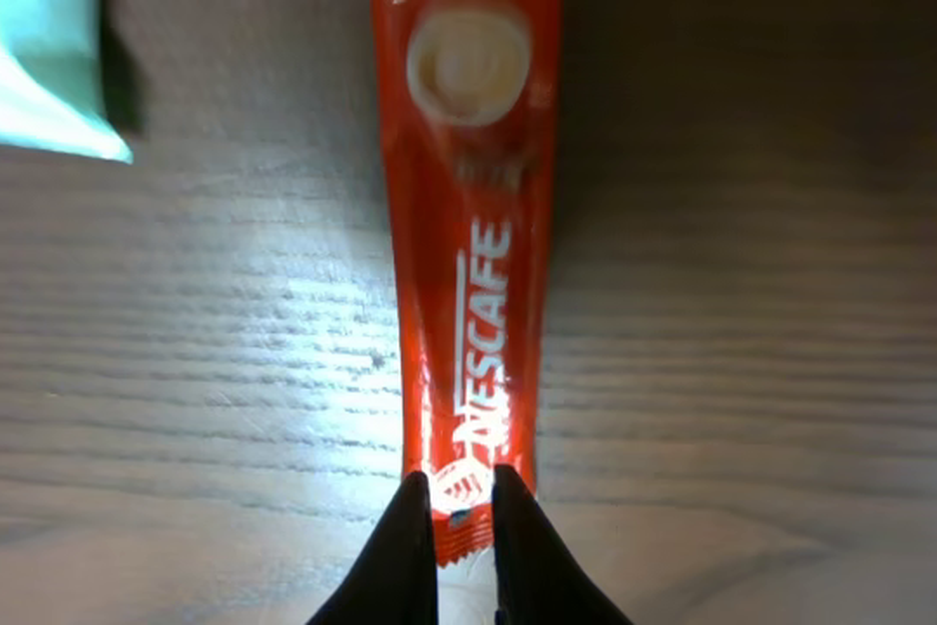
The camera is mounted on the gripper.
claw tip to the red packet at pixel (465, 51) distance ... 7.4 centimeters
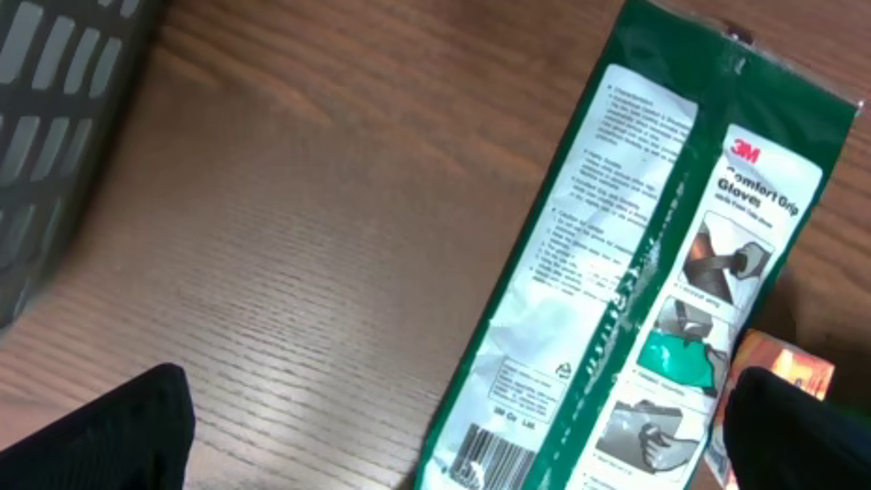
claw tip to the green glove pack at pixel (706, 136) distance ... 25.9 centimeters
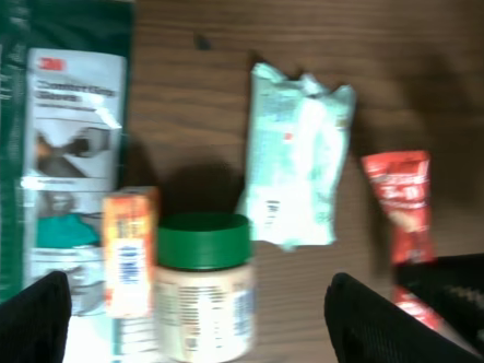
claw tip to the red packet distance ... 21.4 centimeters
